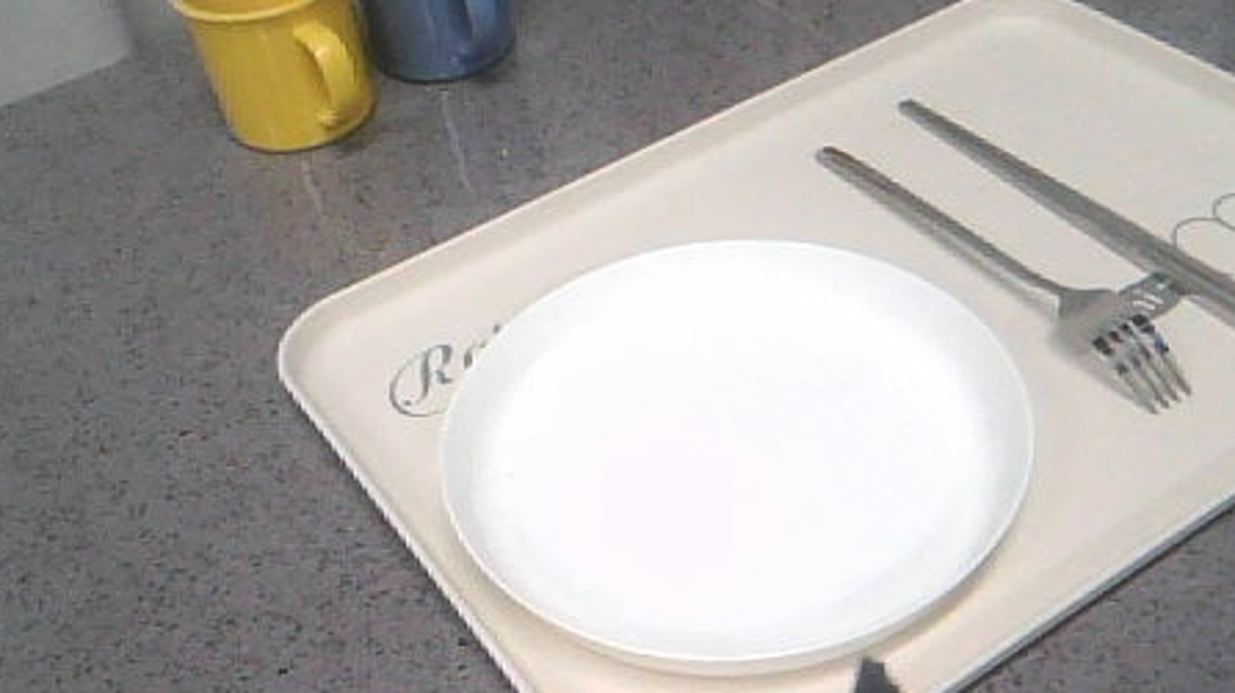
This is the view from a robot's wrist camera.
Tell me the width of the white plate in the real world. Round it. Answer in a sentence. -> To fit around the white plate, the fingers should spread 0.18 metres.
